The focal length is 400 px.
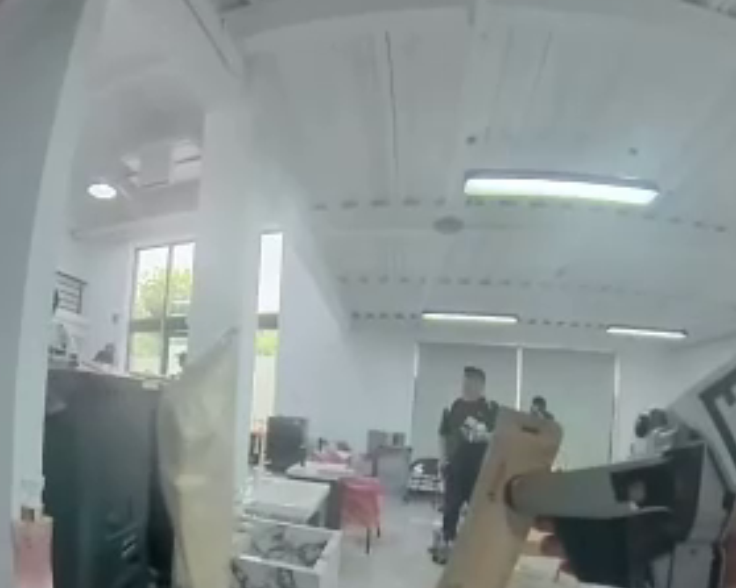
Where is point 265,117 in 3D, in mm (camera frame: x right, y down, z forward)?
(-479, -947, 2092)

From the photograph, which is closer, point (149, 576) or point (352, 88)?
point (149, 576)

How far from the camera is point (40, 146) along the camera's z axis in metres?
0.82

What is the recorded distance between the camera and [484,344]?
574.1cm

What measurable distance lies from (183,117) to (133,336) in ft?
8.55

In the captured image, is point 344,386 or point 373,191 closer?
point 373,191

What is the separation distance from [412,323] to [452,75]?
3.88 m

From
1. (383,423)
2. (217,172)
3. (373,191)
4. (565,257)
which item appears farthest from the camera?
(383,423)

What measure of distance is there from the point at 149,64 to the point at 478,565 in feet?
8.05

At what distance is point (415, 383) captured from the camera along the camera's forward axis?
18.363 ft

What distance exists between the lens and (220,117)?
1.89m

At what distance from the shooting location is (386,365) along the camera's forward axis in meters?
5.58

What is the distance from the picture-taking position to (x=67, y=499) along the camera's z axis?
31.72 inches

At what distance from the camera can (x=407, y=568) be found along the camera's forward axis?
3.11m

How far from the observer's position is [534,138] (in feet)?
8.93

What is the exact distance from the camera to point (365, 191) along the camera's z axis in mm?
3409

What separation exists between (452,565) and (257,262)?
163.6 cm

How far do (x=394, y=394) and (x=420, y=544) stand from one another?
2087 millimetres

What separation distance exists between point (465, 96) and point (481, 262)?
2.65 m

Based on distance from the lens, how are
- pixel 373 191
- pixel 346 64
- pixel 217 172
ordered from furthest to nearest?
pixel 373 191
pixel 346 64
pixel 217 172

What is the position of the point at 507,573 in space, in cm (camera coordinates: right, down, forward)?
(11.5, 18.5, 25.0)

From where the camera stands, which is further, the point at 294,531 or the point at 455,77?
the point at 455,77

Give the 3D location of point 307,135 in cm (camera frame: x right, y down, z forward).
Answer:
(-34.5, -104.0, 267.1)
